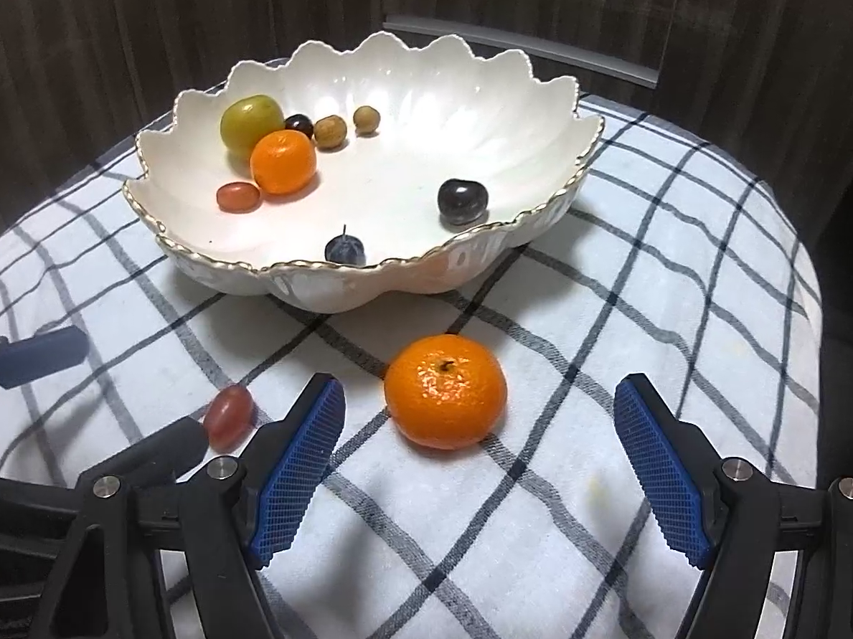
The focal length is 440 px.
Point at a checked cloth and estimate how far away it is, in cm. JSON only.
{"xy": [514, 564], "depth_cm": 12.8}
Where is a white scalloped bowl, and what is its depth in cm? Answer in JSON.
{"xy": [466, 117], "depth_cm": 33.1}
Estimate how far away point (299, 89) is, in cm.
32.7
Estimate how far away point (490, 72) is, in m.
0.326
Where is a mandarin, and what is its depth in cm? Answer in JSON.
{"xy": [446, 391], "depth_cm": 14.8}
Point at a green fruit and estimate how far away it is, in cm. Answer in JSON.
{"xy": [251, 117], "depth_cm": 25.9}
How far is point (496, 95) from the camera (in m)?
0.321
